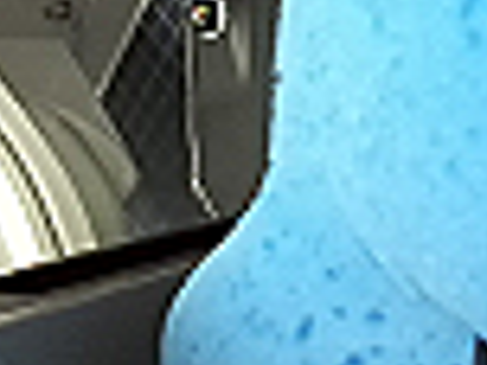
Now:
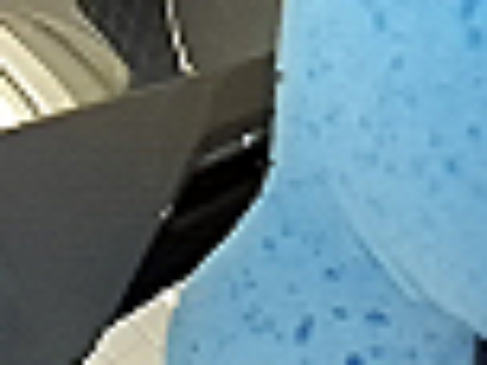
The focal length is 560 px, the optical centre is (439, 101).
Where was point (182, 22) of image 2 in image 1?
[202, 141]
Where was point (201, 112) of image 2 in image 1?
hidden
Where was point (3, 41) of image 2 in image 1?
[28, 138]
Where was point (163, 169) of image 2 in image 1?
hidden
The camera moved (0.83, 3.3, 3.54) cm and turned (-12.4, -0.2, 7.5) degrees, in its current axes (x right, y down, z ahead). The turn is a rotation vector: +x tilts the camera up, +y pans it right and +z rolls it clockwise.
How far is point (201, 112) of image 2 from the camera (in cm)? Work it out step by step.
Same point in image 1: hidden, so can't triangulate
Depth by eye ≈ 21.0 cm
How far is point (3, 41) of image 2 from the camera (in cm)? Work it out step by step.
Same point in image 1: (28, 138)
Lens distortion: small
Without the rotation = (28, 138) rotated by (12.4, 0.2, -7.5) degrees = (32, 70)
Shift in x = 32 - 3 = 29 px
Pixels from centre = 32 - 439 = -407 px
Depth = (focal length * move right - pixels from centre * move ahead) / shift = (560 * 0.83 - (-407) * 3.54) / 29 = (464.8 - (-1440.78)) / 29 = 1905.58 / 29 = 65.7 cm
